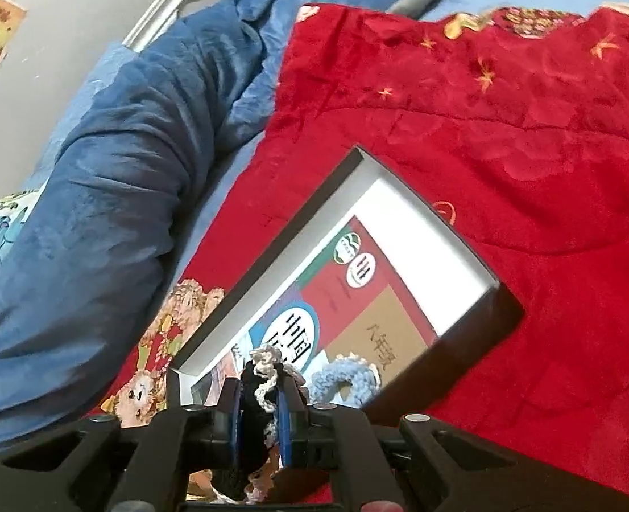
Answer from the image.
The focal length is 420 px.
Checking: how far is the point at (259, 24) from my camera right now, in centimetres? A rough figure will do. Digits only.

74

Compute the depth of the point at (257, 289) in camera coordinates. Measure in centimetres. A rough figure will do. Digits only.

42

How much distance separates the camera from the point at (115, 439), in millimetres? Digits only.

75

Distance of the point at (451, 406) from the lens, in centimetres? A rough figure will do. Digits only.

22

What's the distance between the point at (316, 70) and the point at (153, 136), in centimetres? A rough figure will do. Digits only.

30

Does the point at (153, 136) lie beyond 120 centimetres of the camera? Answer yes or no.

No

